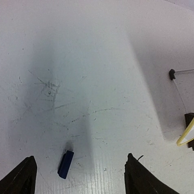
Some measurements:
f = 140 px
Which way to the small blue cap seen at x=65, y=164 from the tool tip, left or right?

Left

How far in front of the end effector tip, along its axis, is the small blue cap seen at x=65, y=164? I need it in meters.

0.057 m

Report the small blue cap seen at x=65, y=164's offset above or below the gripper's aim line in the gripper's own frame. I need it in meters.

Down 0.081 m

